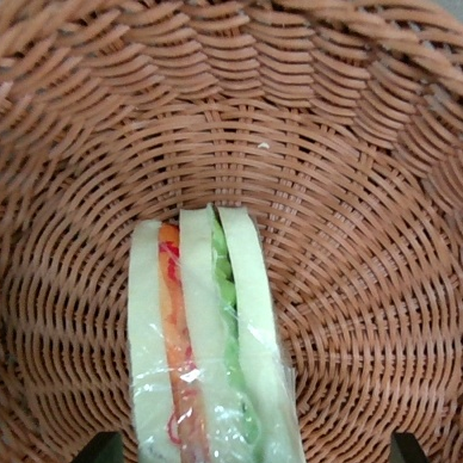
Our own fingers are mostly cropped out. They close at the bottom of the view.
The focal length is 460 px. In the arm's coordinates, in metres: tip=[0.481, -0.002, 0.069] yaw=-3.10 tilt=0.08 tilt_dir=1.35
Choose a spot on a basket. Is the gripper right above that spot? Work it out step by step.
Basket: pixel (425, 208)
Going straight down, the gripper lands at: (260, 440)
Gap right in the image ~ 0.066 m
Gap up in the image ~ 0.077 m
Image right, in the arm's axes = (cos(yaw), sin(yaw)) = (cos(-3.10), sin(-3.10)) = (-0.999, -0.042)
Image up, in the arm's axes = (-sin(yaw), cos(yaw)) = (0.042, -0.999)
Move = gap right * image right + gap up * image up = 0.066 * (-0.999, -0.042) + 0.077 * (0.042, -0.999) = (-0.063, -0.080) m
Target = tip + move = (0.481, -0.002) + (-0.063, -0.080) = (0.418, -0.082) m
Distance to move = sqrt((-0.063)**2 + (-0.080)**2) = 0.102 m
Lined up (within 0.02 m)? 0.102 >= 0.02, so no
